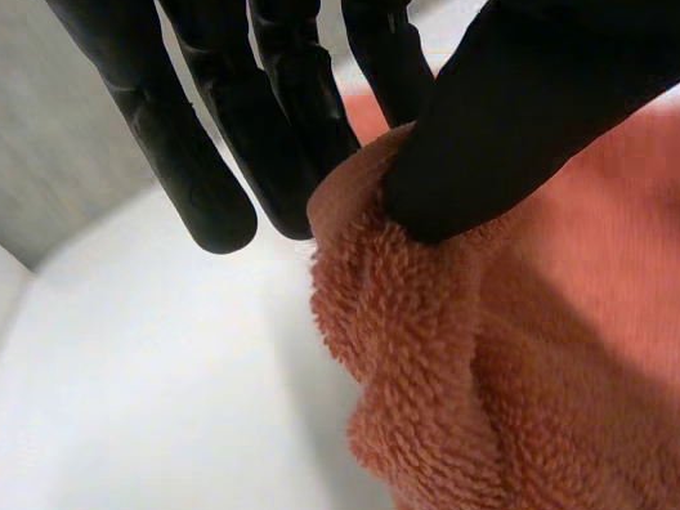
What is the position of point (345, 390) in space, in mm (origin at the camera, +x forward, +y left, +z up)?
(243, -3, -65)

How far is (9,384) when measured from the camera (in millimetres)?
441

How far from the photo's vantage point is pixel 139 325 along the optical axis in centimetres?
39.8

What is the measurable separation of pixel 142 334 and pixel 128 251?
0.572ft

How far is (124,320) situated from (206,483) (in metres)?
0.213

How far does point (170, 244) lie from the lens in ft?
1.595

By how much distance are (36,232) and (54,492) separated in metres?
0.443

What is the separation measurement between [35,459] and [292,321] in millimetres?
196

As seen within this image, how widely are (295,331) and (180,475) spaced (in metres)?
0.094

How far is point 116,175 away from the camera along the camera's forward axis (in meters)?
0.641

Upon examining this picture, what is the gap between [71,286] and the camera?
1.771 feet

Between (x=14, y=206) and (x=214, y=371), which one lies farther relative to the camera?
(x=14, y=206)

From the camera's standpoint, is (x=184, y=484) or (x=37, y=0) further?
(x=37, y=0)

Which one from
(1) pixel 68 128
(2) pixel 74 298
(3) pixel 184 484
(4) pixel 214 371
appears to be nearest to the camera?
(3) pixel 184 484

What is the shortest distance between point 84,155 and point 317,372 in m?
0.499

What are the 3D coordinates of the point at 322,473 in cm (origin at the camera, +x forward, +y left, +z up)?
(21.6, 0.7, -9.3)

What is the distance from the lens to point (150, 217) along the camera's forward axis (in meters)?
0.578

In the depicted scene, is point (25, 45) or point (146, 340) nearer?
point (146, 340)

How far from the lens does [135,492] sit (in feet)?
0.868

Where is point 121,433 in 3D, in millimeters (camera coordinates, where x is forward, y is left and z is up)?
(307, 130, -106)

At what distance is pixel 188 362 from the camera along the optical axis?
326mm

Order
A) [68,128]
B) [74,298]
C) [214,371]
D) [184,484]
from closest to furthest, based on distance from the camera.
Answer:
[184,484] → [214,371] → [74,298] → [68,128]

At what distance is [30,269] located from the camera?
64.9 cm
